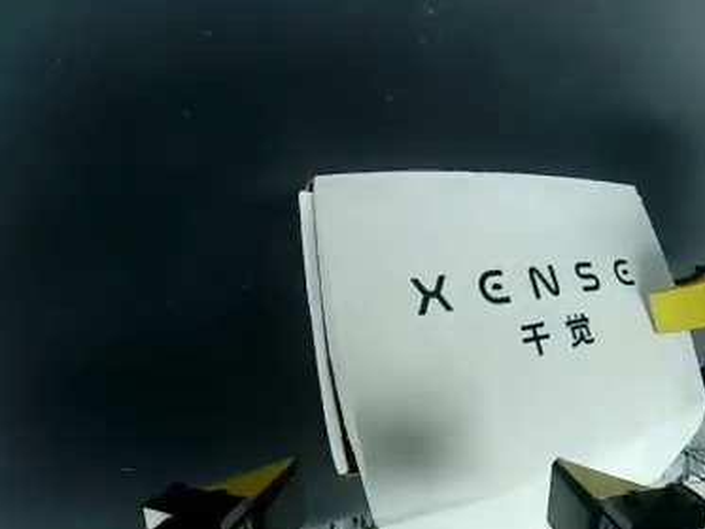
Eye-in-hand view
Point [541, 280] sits 15.9 centimeters from the camera.
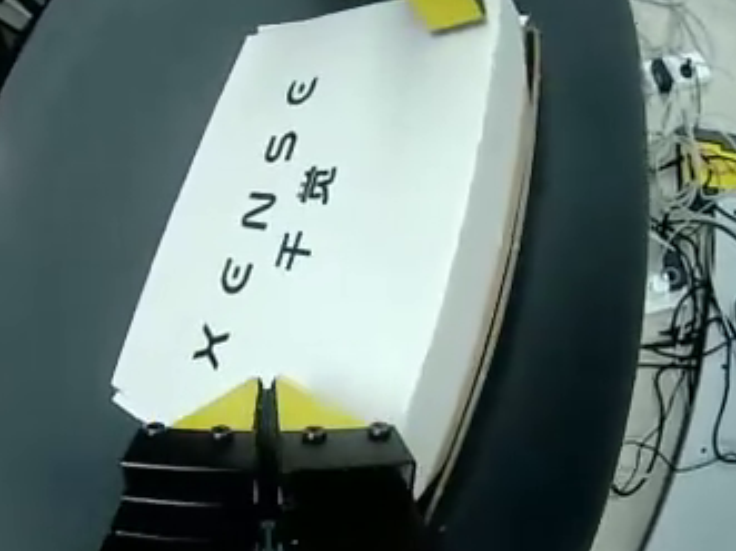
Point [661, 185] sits 82.9 centimeters from the camera.
